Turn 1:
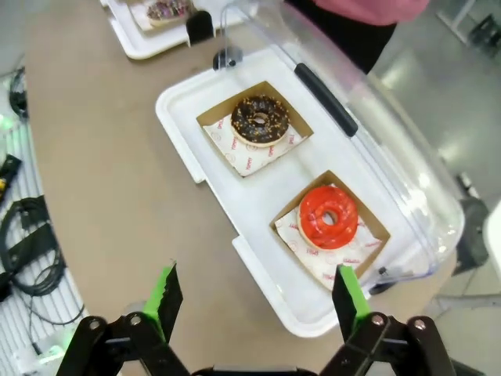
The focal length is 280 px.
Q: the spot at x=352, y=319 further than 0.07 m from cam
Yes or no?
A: yes
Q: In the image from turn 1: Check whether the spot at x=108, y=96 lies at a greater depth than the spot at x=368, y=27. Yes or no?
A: no
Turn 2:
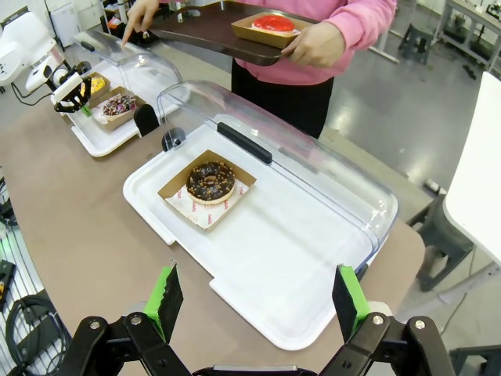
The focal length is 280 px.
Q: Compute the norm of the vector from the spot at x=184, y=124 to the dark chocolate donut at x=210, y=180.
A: 0.155 m
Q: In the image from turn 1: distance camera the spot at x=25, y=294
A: 0.477 m
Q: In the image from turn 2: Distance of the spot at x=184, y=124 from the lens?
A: 0.593 m
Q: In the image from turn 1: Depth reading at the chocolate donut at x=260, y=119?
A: 0.449 m
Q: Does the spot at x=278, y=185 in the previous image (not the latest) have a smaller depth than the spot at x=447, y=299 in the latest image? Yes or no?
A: yes
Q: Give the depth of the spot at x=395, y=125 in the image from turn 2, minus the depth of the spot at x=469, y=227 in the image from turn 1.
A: 1.109 m
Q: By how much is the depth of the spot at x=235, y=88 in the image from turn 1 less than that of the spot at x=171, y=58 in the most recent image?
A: 1.941 m
